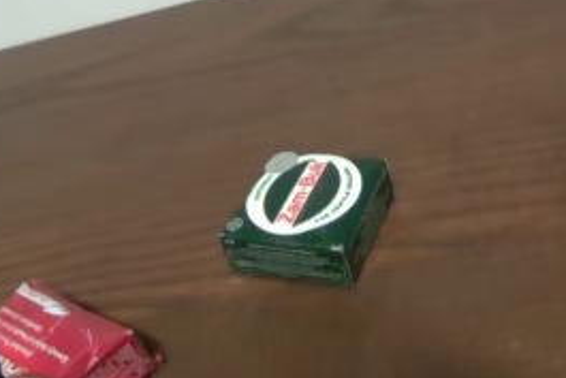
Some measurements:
If you stretched a string from the red packet at pixel (80, 364) straight to the small green box at pixel (302, 229), how long would it be? Use a full sentence.
Answer:
Measured in 3D, the distance from the red packet at pixel (80, 364) to the small green box at pixel (302, 229) is 4 inches.
Please tell me the depth of the red packet at pixel (80, 364) as seen from the camera. Use a full sentence.
Answer:
The distance from the camera to the red packet at pixel (80, 364) is 11 inches.
Wider than 6.1 inches? I mean the small green box at pixel (302, 229). Reply YES or NO.
Answer:
NO
Looking at this photo, what's the depth of the small green box at pixel (302, 229)? Use a full sentence.
Answer:
The z-distance from the camera to the small green box at pixel (302, 229) is 12 inches.
